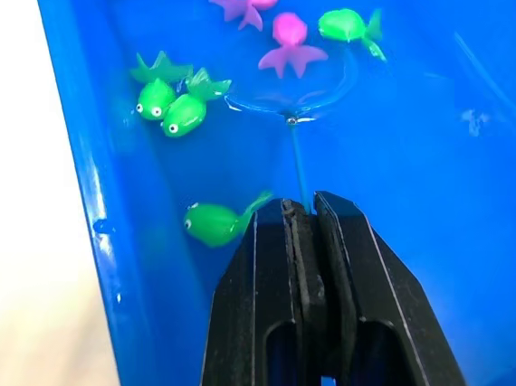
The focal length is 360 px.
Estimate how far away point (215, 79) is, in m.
0.18
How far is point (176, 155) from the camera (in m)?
0.17
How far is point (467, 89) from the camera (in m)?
0.19
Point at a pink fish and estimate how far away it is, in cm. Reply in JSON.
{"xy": [290, 30], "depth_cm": 17.7}
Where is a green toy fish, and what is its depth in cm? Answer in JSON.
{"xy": [185, 116], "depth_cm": 16.4}
